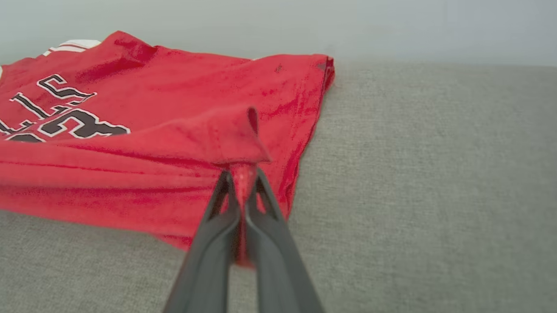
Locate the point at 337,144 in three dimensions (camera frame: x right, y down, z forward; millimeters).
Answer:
(45, -10, 240)

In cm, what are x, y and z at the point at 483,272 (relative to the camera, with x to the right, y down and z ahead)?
(11.4, 6.5, 17.9)

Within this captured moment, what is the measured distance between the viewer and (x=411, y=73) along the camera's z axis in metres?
0.306

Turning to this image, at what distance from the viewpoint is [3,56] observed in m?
0.581

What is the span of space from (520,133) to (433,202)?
0.106m

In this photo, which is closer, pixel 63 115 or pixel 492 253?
pixel 492 253

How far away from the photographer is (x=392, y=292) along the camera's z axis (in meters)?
0.171

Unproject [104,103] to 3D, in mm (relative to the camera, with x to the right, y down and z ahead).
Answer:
(-173, -54, 278)

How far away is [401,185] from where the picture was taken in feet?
0.706

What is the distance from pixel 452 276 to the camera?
0.177 meters

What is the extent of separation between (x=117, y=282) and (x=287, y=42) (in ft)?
1.400

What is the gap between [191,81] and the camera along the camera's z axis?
295 mm

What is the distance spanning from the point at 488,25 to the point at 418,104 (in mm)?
275

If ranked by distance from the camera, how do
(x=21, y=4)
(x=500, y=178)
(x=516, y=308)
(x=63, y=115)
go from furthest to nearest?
(x=21, y=4)
(x=63, y=115)
(x=500, y=178)
(x=516, y=308)

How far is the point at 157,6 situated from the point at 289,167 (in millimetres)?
402

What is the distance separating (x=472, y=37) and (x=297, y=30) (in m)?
0.248

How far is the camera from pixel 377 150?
0.236 meters

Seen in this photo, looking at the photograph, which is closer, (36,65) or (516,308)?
(516,308)

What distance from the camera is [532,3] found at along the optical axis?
41.1 centimetres

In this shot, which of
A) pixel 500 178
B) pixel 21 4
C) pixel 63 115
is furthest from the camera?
pixel 21 4

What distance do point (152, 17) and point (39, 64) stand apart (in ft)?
0.653

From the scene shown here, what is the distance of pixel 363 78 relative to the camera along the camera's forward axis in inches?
11.83

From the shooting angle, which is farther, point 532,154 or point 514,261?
point 532,154
